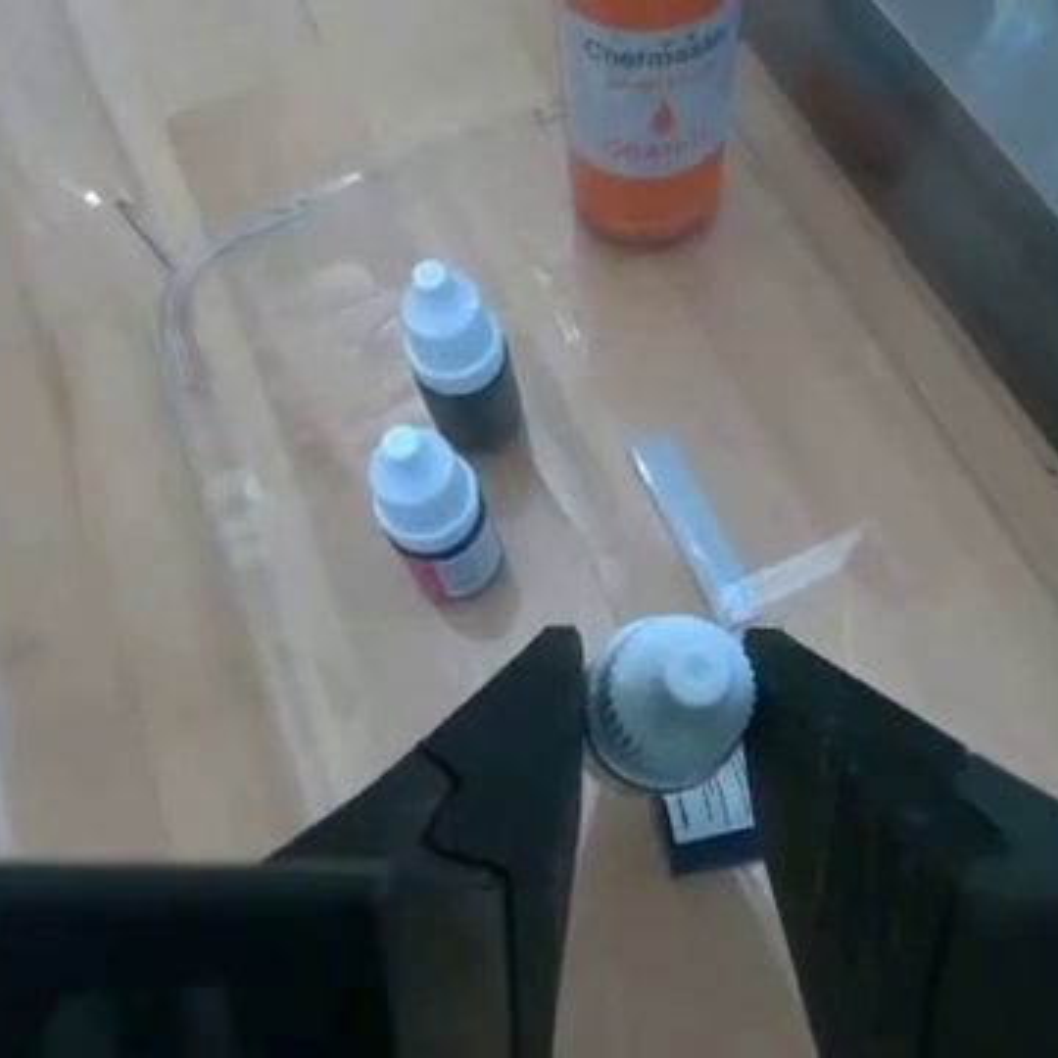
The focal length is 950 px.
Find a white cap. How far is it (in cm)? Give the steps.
Location: (448, 324)
Endpoints: (414, 268), (475, 389)
Size in pixels = sqrt((475 - 414)^2 + (389 - 268)^2) = 136 px
Real size: about 2.4 cm
Depth = focal length * real size / size in pixels = 950 * 2.4 / 136 = 16.8 cm
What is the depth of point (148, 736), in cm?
17.7
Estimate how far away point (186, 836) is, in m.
0.170
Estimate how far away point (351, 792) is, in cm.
17.1
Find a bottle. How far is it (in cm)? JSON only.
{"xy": [650, 48], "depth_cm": 16.0}
